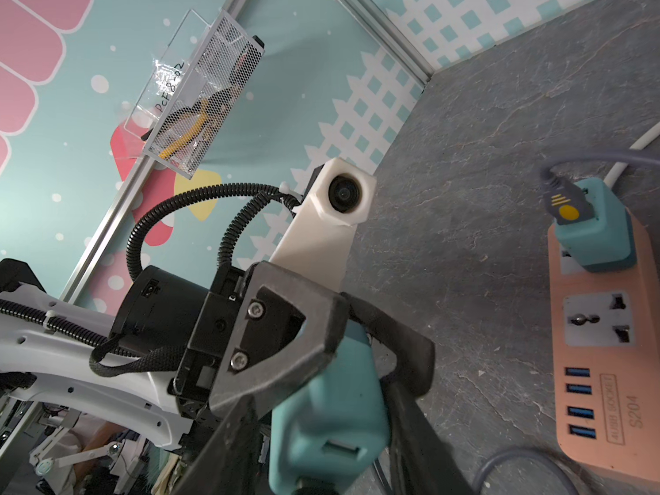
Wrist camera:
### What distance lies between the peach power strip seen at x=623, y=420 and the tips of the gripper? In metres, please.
0.177 m.

